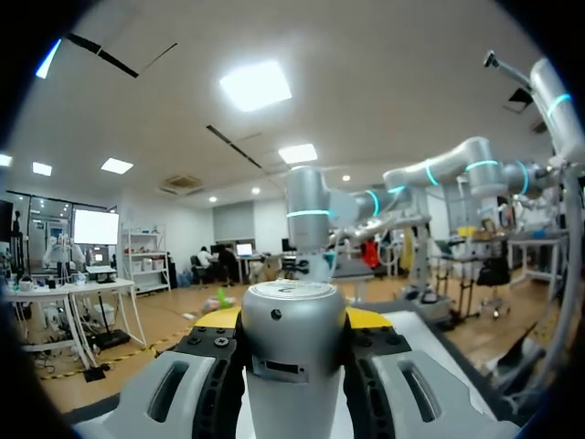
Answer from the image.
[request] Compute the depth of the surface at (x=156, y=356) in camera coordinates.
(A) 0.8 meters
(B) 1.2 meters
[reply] (B) 1.2 meters
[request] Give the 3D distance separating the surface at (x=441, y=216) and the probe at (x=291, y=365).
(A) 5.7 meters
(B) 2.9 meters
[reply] (A) 5.7 meters
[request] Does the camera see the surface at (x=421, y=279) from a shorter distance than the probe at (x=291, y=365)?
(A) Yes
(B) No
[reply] (B) No
